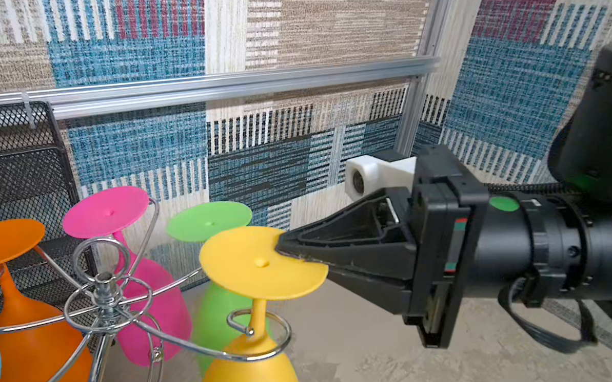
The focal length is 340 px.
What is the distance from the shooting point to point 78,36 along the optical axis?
1.355ft

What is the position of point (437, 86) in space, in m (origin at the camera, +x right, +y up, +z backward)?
(0.305, 0.231, -0.896)

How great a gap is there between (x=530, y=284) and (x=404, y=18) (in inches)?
28.80

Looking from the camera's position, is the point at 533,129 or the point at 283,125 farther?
the point at 533,129

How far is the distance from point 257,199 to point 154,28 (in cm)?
36.7

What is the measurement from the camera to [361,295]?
204mm

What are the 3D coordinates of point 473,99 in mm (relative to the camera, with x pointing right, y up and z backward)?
(362, 188, -842)

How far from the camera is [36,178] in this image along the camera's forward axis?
40.3 cm

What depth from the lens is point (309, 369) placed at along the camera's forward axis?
1.820ft

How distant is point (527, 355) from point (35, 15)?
0.884m

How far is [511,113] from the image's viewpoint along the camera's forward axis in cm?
79.2

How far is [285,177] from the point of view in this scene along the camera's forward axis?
2.529 feet

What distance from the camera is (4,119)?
355 millimetres

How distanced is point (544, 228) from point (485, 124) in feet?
2.327

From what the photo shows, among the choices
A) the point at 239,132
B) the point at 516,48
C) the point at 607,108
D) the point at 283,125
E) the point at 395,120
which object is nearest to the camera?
the point at 607,108

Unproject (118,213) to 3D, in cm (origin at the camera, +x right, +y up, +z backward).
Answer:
(-17.2, -1.9, -29.3)

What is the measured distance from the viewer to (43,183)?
410 millimetres

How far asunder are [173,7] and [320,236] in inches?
16.33

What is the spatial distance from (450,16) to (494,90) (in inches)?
7.20

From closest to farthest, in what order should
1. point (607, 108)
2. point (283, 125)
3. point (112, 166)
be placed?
1. point (607, 108)
2. point (112, 166)
3. point (283, 125)

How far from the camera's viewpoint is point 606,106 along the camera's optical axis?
180 mm

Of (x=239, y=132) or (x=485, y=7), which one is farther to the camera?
(x=485, y=7)

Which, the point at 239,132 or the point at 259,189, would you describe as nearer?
the point at 239,132
